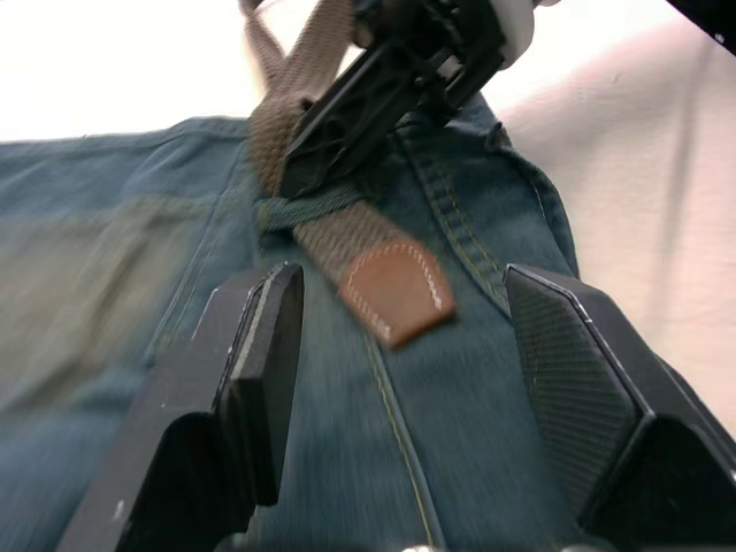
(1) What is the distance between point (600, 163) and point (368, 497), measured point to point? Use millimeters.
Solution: 160
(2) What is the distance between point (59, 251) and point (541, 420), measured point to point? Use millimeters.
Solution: 212
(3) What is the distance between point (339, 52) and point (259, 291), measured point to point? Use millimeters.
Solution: 153
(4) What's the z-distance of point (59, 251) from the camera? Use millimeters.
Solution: 203
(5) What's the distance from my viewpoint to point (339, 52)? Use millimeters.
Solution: 192
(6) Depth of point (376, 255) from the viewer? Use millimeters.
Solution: 145
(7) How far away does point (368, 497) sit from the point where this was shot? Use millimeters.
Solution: 113
